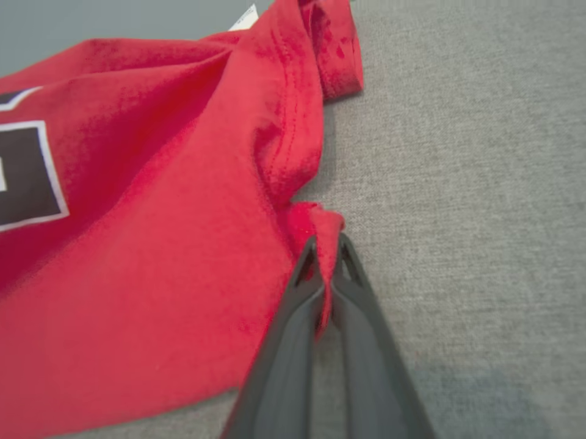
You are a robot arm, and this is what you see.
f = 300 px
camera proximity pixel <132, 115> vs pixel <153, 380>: pixel <153, 380>
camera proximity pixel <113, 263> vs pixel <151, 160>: pixel <113, 263>
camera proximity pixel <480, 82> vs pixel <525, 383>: pixel <525, 383>
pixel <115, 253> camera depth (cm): 13
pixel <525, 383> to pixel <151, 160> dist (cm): 17
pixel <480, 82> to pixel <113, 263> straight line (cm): 17
